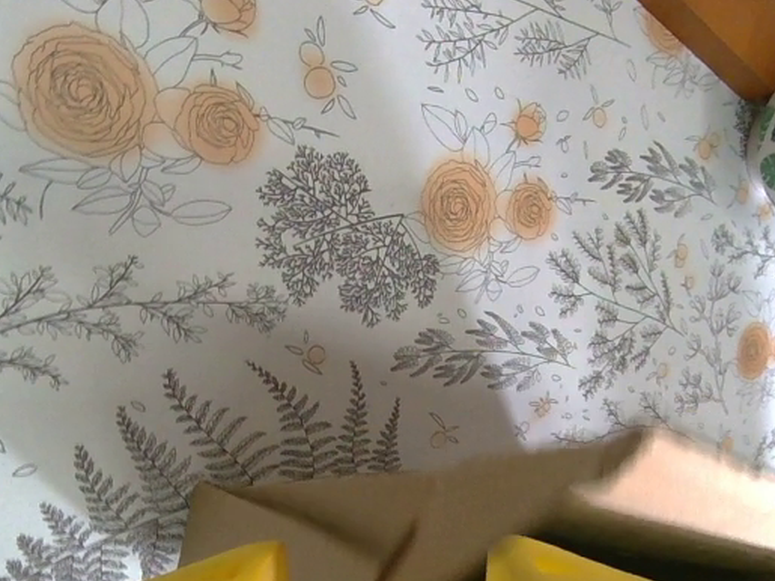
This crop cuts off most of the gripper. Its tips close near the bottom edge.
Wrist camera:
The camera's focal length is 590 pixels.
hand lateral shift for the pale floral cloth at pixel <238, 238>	Left 5.3 centimetres
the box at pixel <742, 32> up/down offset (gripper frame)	Up 9.1 centimetres
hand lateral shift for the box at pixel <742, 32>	Right 19.3 centimetres
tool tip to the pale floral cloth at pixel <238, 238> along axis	13.8 centimetres
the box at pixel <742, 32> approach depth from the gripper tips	28.7 centimetres
